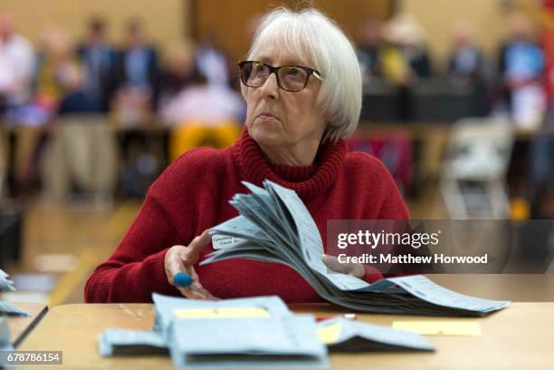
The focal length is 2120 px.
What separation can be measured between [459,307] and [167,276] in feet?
2.28

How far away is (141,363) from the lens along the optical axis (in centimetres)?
323

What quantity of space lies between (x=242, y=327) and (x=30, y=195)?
21.0m

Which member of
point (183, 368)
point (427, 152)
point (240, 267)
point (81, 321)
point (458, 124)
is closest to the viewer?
point (183, 368)

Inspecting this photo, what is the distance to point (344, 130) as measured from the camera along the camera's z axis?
5.12 m

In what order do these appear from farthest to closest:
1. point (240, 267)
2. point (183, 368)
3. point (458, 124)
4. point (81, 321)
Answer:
point (458, 124) → point (240, 267) → point (81, 321) → point (183, 368)

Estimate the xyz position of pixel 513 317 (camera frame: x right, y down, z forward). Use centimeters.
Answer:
(45, 25, 402)

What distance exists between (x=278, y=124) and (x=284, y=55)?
0.57 feet

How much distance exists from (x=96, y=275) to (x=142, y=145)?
18863 millimetres

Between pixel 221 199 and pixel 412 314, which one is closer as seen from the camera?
pixel 412 314

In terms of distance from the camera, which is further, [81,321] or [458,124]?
[458,124]

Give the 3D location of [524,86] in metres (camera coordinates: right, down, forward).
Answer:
(2.86, -1.13, 24.53)

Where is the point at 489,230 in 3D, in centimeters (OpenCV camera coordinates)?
(46, 10, 463)

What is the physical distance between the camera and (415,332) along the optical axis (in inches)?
146

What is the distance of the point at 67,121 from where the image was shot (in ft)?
73.3

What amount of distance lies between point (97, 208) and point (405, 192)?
3.90m

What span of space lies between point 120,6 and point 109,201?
23.5ft

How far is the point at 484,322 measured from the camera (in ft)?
13.0

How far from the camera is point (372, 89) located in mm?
23437

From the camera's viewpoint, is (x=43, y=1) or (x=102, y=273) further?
(x=43, y=1)

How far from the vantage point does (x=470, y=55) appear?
26.3 meters

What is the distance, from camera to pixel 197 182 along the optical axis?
16.3 ft

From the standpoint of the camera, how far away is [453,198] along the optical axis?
21906 mm
